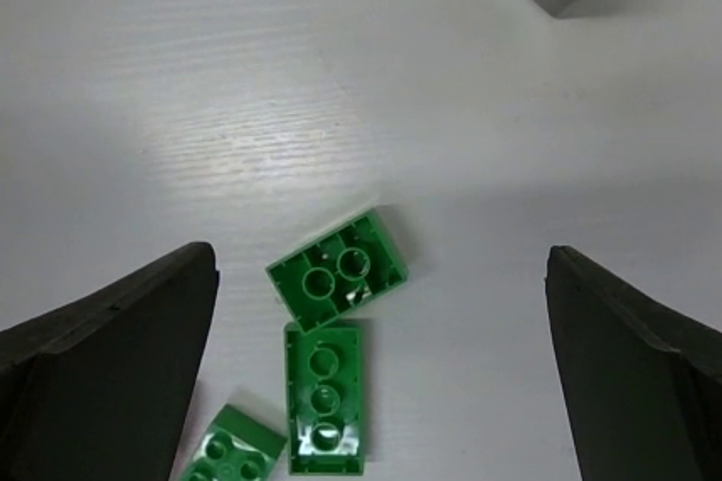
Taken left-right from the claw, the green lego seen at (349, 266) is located 1.7 centimetres left.
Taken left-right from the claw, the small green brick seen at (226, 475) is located 6.7 centimetres left.
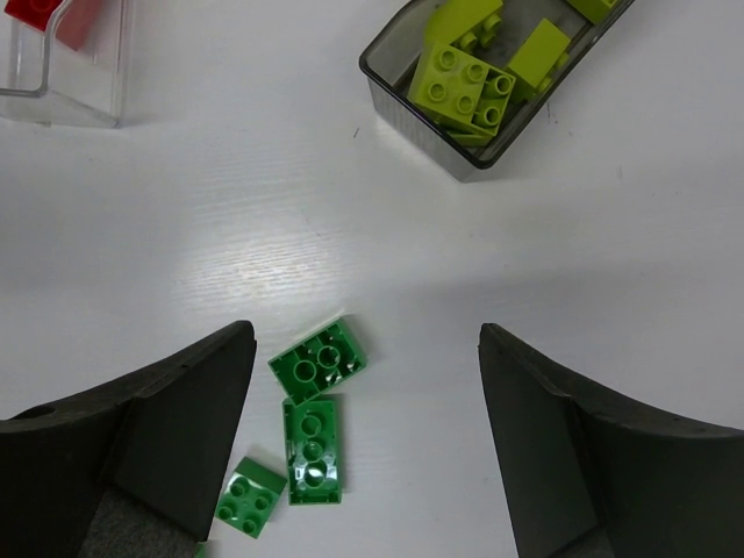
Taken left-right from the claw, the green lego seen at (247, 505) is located 7.4 centimetres left.
